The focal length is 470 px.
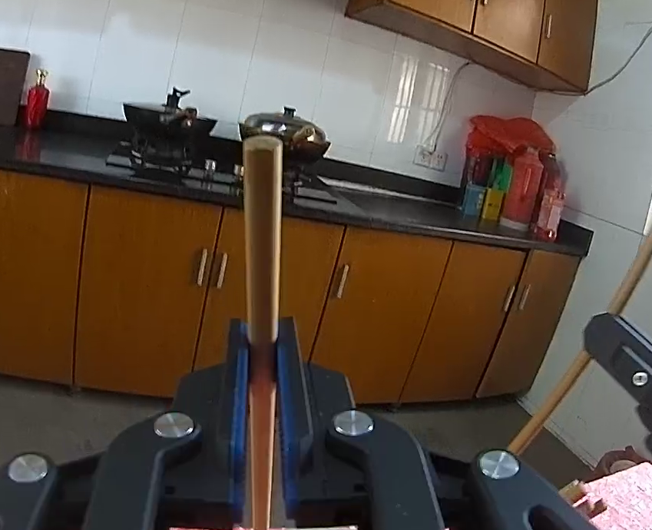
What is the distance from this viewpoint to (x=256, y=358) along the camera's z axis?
109 mm

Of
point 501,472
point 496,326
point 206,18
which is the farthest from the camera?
point 496,326

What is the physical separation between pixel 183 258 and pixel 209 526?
1247 mm

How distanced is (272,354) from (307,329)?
1.372 metres

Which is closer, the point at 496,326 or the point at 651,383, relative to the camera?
the point at 651,383

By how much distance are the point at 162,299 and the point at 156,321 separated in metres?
0.072

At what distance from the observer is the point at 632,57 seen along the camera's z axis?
1.562 metres

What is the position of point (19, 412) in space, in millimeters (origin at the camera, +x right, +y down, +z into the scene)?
(-881, 466, 1134)

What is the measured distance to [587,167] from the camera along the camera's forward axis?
6.023 ft

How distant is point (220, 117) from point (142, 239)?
684 mm

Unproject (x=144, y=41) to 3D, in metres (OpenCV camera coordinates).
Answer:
(-0.644, -0.806, 1.480)

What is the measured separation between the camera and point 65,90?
143.7 centimetres

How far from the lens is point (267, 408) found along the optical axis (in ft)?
0.373

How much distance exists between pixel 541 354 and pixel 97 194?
185.6 cm

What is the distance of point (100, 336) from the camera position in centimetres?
125.6

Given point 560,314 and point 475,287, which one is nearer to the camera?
point 475,287

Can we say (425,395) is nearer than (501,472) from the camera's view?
No

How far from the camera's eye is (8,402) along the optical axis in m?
1.144

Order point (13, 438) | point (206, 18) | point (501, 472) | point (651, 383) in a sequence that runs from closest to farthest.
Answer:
point (501, 472)
point (651, 383)
point (13, 438)
point (206, 18)

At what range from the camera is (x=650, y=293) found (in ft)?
4.952

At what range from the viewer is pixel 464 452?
63.12 inches

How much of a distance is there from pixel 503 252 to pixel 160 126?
1.237 meters

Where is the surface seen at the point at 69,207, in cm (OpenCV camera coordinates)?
(-66.8, -14.3, 109.8)
